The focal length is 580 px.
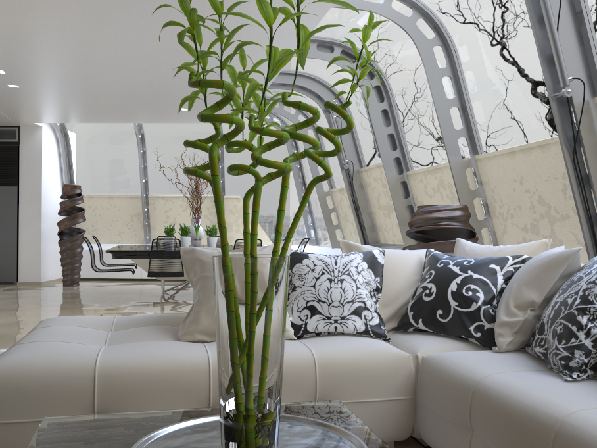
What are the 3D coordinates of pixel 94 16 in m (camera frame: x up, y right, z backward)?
(1.84, -1.81, -5.15)

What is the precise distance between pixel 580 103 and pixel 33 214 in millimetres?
9464

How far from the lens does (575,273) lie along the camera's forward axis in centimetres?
238

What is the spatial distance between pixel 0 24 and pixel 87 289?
18.0 feet

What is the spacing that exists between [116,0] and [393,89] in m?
3.37

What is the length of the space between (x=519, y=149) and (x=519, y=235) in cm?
81

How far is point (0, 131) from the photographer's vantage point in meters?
11.1

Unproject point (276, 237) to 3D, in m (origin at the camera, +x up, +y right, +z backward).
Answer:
(-0.04, -0.06, -1.55)

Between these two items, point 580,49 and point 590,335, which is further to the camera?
point 580,49

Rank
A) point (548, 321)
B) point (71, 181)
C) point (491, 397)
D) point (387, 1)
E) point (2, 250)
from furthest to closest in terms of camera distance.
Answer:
point (71, 181), point (2, 250), point (387, 1), point (548, 321), point (491, 397)

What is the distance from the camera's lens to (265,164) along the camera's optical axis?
1.36 meters

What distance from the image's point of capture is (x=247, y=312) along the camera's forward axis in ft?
4.67

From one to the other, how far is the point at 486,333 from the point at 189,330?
1408mm

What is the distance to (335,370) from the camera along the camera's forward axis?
8.34 ft

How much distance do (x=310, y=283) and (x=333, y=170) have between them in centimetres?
697

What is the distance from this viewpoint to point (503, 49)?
15.9 feet

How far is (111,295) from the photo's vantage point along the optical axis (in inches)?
355

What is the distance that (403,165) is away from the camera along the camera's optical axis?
7.08m

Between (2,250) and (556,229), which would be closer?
(556,229)

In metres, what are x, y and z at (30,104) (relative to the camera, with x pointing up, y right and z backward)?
(1.81, -4.07, -8.79)

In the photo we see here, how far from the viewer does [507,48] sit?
4.79 metres

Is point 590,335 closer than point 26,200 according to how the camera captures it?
Yes

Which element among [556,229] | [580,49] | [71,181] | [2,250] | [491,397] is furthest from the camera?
[71,181]
